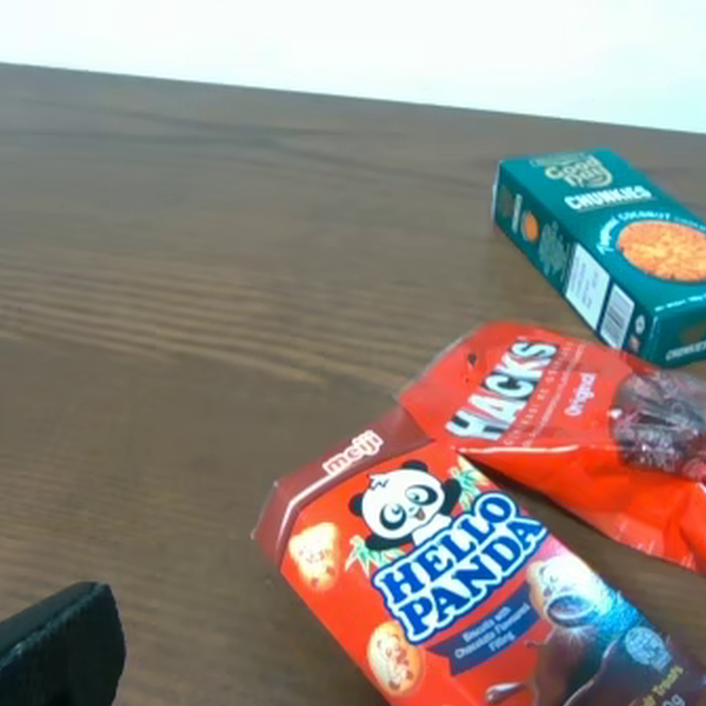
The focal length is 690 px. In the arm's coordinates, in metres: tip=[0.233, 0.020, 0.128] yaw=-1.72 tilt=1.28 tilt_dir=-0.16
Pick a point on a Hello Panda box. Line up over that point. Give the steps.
Hello Panda box: at (513, 656)
Going straight down, the gripper lands: below the picture
Offset right in the picture ~ 0.028 m
Offset up in the picture ~ 0.042 m
Picture right, in the arm's axes = (cos(yaw), sin(yaw)) = (cos(-1.72), sin(-1.72)) = (-0.149, -0.989)
Picture up, in the arm's axes = (-sin(yaw), cos(yaw)) = (0.989, -0.149)
Move = offset right * picture right + offset up * picture up = 0.028 * (-0.149, -0.989) + 0.042 * (0.989, -0.149) = (0.037, -0.034) m
New position = tip + move = (0.233, 0.020) + (0.037, -0.034) = (0.270, -0.014) m
Distance to move = sqrt(0.037**2 + (-0.034)**2) = 0.050 m
Lined up before moving (within 0.02 m)? 0.050 >= 0.02, so no
